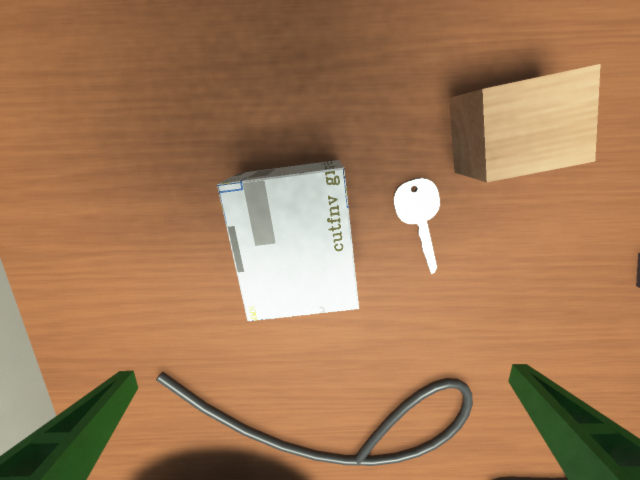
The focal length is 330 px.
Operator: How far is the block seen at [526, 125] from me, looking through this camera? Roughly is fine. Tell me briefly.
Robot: The camera is 14 cm from the block seen at [526, 125].
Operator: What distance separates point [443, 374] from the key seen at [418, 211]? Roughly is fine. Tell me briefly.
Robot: It comes to 12 cm.
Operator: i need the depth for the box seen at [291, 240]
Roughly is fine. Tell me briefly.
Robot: Its depth is about 15 cm.
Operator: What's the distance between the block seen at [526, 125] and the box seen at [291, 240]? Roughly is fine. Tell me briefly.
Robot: It comes to 11 cm.
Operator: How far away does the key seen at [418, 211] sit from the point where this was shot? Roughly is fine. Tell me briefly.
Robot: It's roughly 19 cm from the lens.
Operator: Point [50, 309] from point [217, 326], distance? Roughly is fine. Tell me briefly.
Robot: They're about 11 cm apart.
